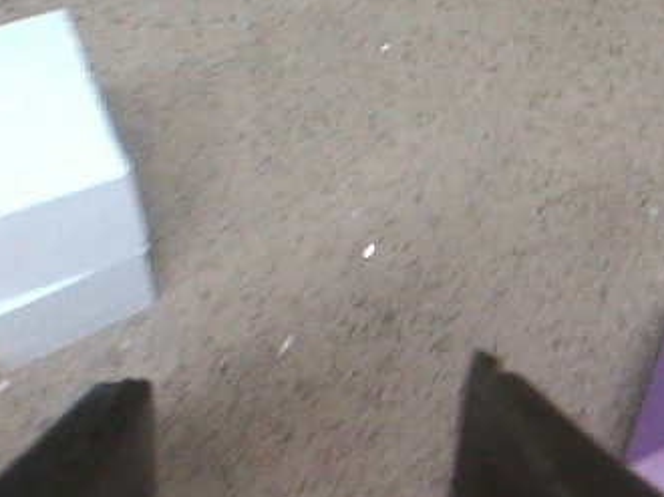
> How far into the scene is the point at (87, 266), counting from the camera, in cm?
~31.8 cm
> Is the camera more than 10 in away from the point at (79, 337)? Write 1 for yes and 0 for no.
1
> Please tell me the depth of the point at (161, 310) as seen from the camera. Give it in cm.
~38.2 cm
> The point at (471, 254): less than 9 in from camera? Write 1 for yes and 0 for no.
0
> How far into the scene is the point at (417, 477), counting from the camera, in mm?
~367 mm
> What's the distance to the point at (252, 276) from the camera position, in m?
~0.391 m
